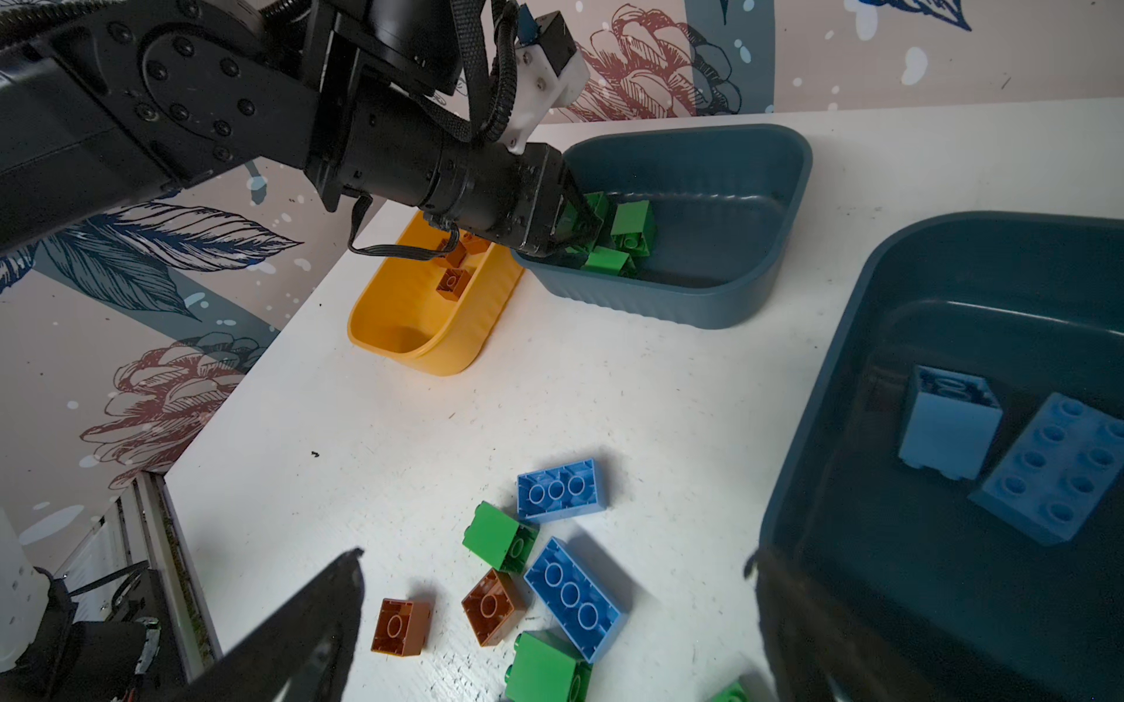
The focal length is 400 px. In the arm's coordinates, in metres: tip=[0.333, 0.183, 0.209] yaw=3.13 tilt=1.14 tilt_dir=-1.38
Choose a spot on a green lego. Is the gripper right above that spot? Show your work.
Green lego: at (501, 539)
Where the gripper would land: (688, 618)
Error right in the image ~ -0.117 m
Error up in the image ~ 0.046 m
Image right, in the arm's axes = (cos(yaw), sin(yaw)) = (cos(3.13), sin(3.13)) = (-1.000, 0.012)
Image up, in the arm's axes = (-sin(yaw), cos(yaw)) = (-0.012, -1.000)
Move = error right * image right + error up * image up = -0.117 * (-1.000, 0.012) + 0.046 * (-0.012, -1.000) = (0.116, -0.047) m
Goal = tip + move = (0.333, 0.183) + (0.116, -0.047) = (0.449, 0.136) m
Distance to move = sqrt(0.116**2 + (-0.047)**2) = 0.125 m
Lined up (within 0.02 m)? 0.125 >= 0.02, so no
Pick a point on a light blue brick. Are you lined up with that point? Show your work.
Light blue brick: at (954, 413)
Where the gripper would land: (688, 618)
Error right in the image ~ 0.156 m
Error up in the image ~ 0.077 m
Image right, in the arm's axes = (cos(yaw), sin(yaw)) = (cos(3.13), sin(3.13)) = (-1.000, 0.012)
Image up, in the arm's axes = (-sin(yaw), cos(yaw)) = (-0.012, -1.000)
Move = error right * image right + error up * image up = 0.156 * (-1.000, 0.012) + 0.077 * (-0.012, -1.000) = (-0.157, -0.075) m
Goal = tip + move = (0.333, 0.183) + (-0.157, -0.075) = (0.176, 0.108) m
Distance to move = sqrt((-0.157)**2 + (-0.075)**2) = 0.174 m
Lined up (within 0.02 m)? 0.174 >= 0.02, so no
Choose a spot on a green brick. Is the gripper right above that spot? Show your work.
Green brick: at (634, 223)
Where the gripper would land: (688, 618)
Error right in the image ~ 0.014 m, after correcting for the viewing angle (in raw pixels, the point is left of the landing spot)
Error up in the image ~ 0.290 m
Image right, in the arm's axes = (cos(yaw), sin(yaw)) = (cos(3.13), sin(3.13)) = (-1.000, 0.012)
Image up, in the arm's axes = (-sin(yaw), cos(yaw)) = (-0.012, -1.000)
Move = error right * image right + error up * image up = 0.014 * (-1.000, 0.012) + 0.290 * (-0.012, -1.000) = (-0.017, -0.290) m
Goal = tip + move = (0.333, 0.183) + (-0.017, -0.290) = (0.316, -0.107) m
Distance to move = sqrt((-0.017)**2 + (-0.290)**2) = 0.290 m
Lined up (within 0.02 m)? 0.290 >= 0.02, so no
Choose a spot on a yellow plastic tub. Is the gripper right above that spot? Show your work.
Yellow plastic tub: at (415, 327)
Where the gripper would land: (688, 618)
Error right in the image ~ -0.274 m
Error up in the image ~ 0.293 m
Image right, in the arm's axes = (cos(yaw), sin(yaw)) = (cos(3.13), sin(3.13)) = (-1.000, 0.012)
Image up, in the arm's axes = (-sin(yaw), cos(yaw)) = (-0.012, -1.000)
Move = error right * image right + error up * image up = -0.274 * (-1.000, 0.012) + 0.293 * (-0.012, -1.000) = (0.270, -0.296) m
Goal = tip + move = (0.333, 0.183) + (0.270, -0.296) = (0.603, -0.113) m
Distance to move = sqrt(0.270**2 + (-0.296)**2) = 0.401 m
Lined up (within 0.02 m)? 0.401 >= 0.02, so no
